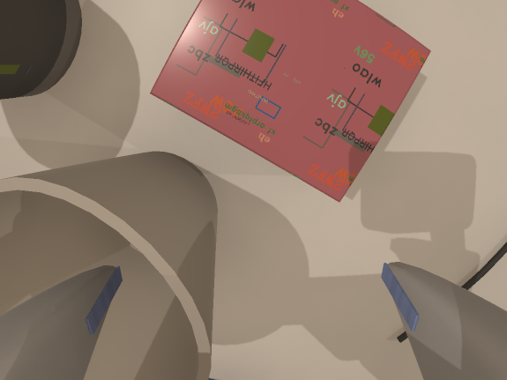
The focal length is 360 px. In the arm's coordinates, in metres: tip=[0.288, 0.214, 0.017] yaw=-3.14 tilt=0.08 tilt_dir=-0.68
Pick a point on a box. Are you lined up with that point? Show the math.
Box: at (291, 70)
Going straight down, the gripper lands at: (260, 201)
Gap right in the image ≈ 0.012 m
Gap up in the image ≈ 0.059 m
Image right, in the arm's axes = (cos(yaw), sin(yaw)) = (cos(-3.14), sin(-3.14)) = (-1.000, -0.002)
Image up, in the arm's axes = (-sin(yaw), cos(yaw)) = (0.002, -1.000)
Move = gap right × image right + gap up × image up = 0.012 × (-1.000, -0.002) + 0.059 × (0.002, -1.000) = (-0.012, -0.059) m
Goal = tip + move = (0.288, 0.214) + (-0.012, -0.059) = (0.276, 0.155) m
Distance to move = √((-0.012)² + (-0.059)²) = 0.060 m
Lined up (within 0.02 m)? 0.060 ≥ 0.02, so no
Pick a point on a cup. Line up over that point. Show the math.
Cup: at (71, 241)
Going straight down, the gripper lands at: (260, 201)
Gap right in the image ≈ -0.081 m
Gap up in the image ≈ -0.009 m
Image right, in the arm's axes = (cos(yaw), sin(yaw)) = (cos(-3.14), sin(-3.14)) = (-1.000, -0.002)
Image up, in the arm's axes = (-sin(yaw), cos(yaw)) = (0.002, -1.000)
Move = gap right × image right + gap up × image up = -0.081 × (-1.000, -0.002) + (-0.009) × (0.002, -1.000) = (0.081, 0.009) m
Goal = tip + move = (0.288, 0.214) + (0.081, 0.009) = (0.369, 0.223) m
Distance to move = √(0.081² + 0.009²) = 0.081 m
Lined up to begin with (within 0.02 m)? 0.081 ≥ 0.02, so no
